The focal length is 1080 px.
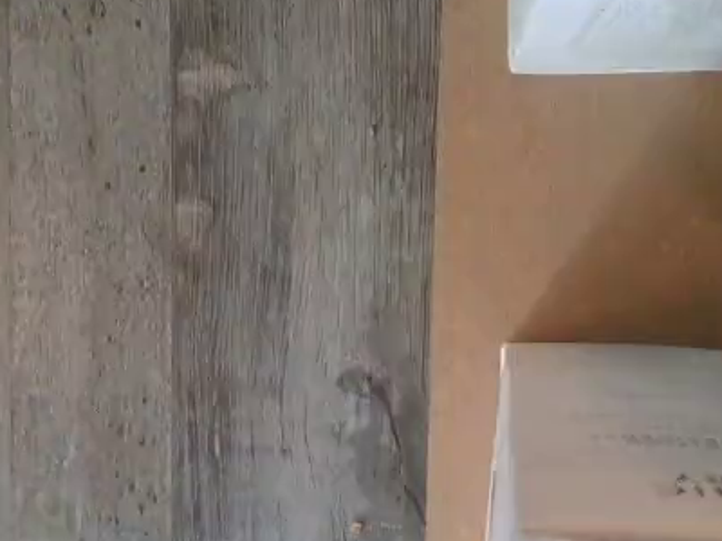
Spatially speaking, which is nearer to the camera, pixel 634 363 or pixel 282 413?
pixel 634 363

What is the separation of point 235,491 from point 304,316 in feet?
0.21

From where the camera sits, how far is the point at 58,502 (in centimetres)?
38.8

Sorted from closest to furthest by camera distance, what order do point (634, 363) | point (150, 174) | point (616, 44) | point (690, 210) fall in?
point (616, 44)
point (634, 363)
point (690, 210)
point (150, 174)

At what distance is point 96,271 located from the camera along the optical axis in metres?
0.38

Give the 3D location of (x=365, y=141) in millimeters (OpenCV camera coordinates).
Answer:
(2, -44, 370)

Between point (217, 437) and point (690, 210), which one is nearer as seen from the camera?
point (690, 210)

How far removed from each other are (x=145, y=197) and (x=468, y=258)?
13.2cm

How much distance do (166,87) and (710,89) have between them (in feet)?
0.60

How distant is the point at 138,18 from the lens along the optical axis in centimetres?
37.3

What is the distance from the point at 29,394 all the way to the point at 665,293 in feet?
0.72

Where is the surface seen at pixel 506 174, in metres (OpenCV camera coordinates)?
(0.040, -0.026, 0.296)

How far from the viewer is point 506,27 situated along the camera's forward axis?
0.956 ft

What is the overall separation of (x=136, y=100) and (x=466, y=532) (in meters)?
0.18

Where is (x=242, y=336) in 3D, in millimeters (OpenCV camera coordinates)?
(-41, 23, 378)

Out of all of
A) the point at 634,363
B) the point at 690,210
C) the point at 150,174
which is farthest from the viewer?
the point at 150,174

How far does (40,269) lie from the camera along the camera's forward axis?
38.2 cm

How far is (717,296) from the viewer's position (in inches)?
11.44

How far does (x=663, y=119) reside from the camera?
28.9 centimetres

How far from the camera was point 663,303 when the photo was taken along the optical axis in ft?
0.96

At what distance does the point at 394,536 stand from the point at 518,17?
20.6 cm

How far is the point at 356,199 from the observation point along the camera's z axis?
372 millimetres

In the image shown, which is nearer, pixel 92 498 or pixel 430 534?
pixel 430 534
